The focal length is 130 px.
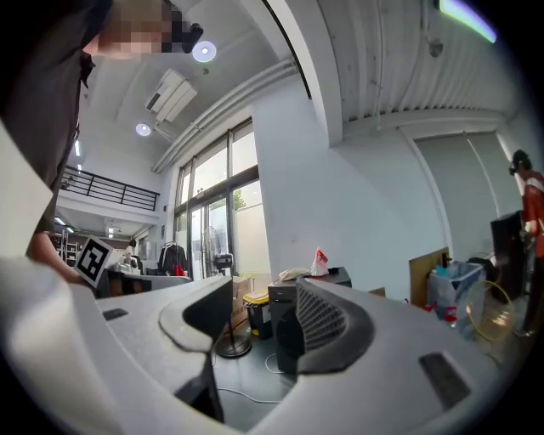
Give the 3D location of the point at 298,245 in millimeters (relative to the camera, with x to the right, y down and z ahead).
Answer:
(410, 370, 1611)

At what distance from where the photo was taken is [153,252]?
369.8cm

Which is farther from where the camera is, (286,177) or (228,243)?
(228,243)

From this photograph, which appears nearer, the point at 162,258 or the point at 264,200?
the point at 264,200

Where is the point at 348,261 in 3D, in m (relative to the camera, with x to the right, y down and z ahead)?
(0.946, 0.507, 1.297)

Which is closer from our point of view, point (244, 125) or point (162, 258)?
point (162, 258)

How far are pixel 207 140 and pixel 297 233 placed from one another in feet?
12.713

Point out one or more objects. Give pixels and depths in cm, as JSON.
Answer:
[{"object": "washing machine", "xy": [285, 330], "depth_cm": 78.2}]

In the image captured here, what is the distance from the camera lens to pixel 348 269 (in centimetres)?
128.4

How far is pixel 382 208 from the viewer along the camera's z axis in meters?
1.198

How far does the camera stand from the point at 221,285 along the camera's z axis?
0.081m

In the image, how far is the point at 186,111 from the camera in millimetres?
2832

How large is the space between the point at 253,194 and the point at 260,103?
90.04 inches

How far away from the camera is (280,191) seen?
1.856m

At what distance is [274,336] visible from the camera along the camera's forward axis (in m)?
0.803

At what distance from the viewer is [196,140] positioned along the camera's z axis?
3.439 meters

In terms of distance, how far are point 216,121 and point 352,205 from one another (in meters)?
3.972

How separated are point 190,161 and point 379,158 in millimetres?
5240
